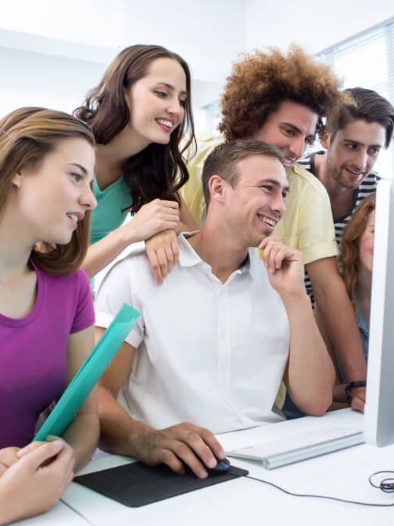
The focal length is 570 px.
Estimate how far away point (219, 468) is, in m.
1.001
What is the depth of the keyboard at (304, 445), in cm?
110.9
